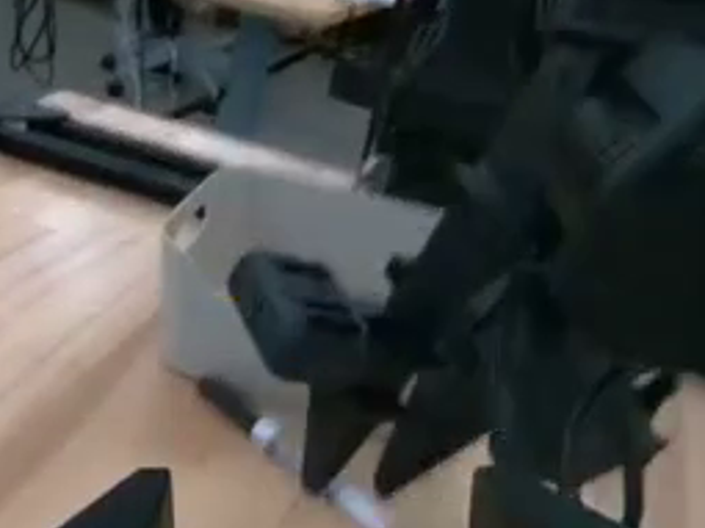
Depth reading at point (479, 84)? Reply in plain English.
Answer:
Looks like 58.2 centimeters.
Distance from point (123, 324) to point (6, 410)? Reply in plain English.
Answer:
It's about 11.2 centimeters.
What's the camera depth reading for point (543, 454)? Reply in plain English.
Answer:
It's about 28.9 centimeters away.
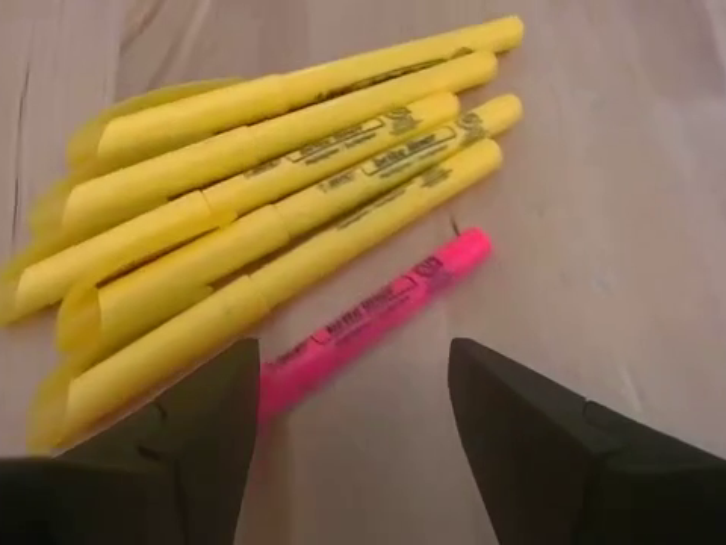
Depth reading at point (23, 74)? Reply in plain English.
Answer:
Looks like 14.5 centimeters.
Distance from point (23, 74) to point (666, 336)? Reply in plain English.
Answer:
It's about 19.9 centimeters.
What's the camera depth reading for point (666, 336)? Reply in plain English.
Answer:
It's about 12.9 centimeters away.
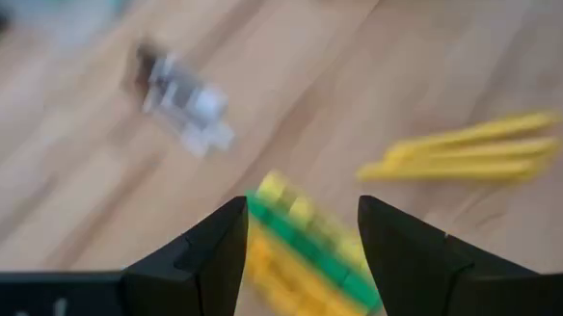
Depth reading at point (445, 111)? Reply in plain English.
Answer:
Looks like 27.9 centimeters.
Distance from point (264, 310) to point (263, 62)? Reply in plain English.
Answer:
It's about 23.2 centimeters.
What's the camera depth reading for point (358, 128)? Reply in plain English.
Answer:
It's about 27.9 centimeters away.
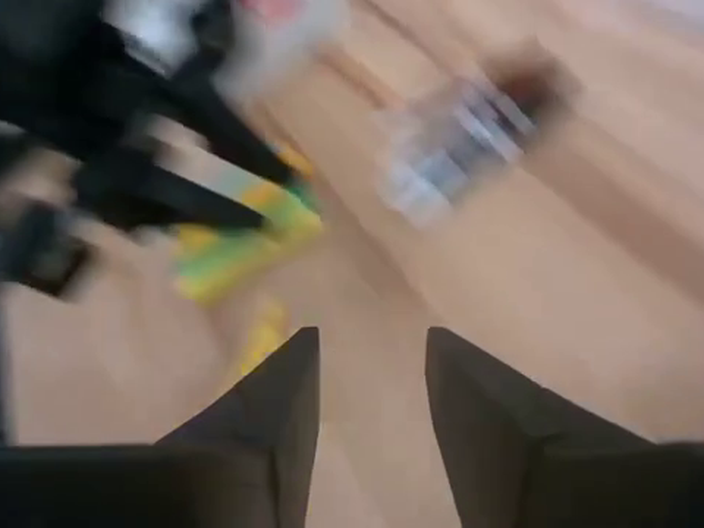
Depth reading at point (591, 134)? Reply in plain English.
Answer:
Looks like 32.3 centimeters.
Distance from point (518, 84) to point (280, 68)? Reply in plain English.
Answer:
It's about 23.0 centimeters.
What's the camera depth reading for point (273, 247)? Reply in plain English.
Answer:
It's about 36.5 centimeters away.
